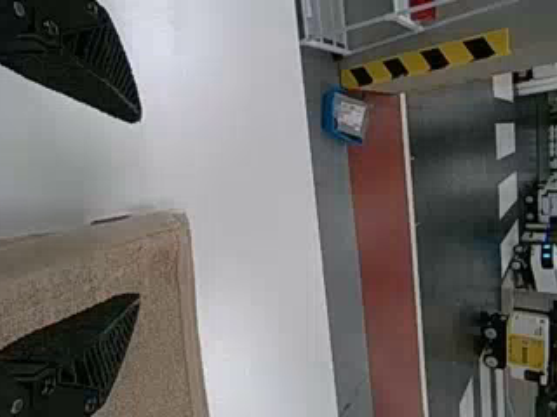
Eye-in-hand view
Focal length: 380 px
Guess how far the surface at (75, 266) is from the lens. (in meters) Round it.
0.2 m

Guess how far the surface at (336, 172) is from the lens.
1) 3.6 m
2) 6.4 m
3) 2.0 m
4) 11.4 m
3

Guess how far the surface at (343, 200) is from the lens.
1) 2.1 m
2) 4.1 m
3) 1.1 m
1

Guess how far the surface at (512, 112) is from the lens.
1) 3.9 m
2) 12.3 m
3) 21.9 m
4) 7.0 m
4

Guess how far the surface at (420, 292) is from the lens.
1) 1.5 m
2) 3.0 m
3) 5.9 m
2

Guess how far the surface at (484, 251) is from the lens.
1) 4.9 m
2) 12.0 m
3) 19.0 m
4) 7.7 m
1

